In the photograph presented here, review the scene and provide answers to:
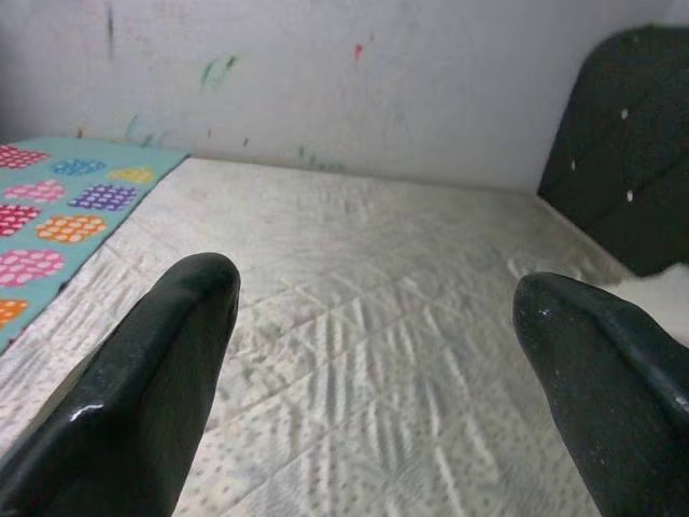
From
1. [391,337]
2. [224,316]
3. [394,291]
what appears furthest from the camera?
[394,291]

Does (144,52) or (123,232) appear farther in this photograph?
(144,52)

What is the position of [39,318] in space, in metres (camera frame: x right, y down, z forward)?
(-0.488, 0.094, 0.681)

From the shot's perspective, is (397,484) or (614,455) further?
(397,484)

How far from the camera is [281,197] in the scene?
4.012 ft

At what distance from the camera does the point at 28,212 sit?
0.952 m

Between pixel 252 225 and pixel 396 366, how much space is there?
53.6 centimetres

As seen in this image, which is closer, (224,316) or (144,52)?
(224,316)

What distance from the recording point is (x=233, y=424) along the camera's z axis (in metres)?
0.555

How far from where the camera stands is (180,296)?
0.078 m

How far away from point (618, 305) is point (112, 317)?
76.7cm

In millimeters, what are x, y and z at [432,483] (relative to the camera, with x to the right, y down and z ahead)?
(97, 268, 521)

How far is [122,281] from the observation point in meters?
0.791

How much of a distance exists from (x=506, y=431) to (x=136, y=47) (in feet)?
4.563

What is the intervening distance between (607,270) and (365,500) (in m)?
0.908

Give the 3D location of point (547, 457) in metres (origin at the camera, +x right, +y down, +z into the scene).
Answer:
(0.260, 0.264, 0.580)

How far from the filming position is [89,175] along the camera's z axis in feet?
3.814

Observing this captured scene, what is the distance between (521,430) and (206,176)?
1.066m

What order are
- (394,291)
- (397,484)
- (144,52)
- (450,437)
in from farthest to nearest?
(144,52)
(394,291)
(450,437)
(397,484)

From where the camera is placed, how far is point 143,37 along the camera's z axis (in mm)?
1277

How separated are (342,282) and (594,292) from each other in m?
0.803

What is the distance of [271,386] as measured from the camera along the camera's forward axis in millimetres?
621

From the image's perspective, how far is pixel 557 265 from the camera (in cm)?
109.3
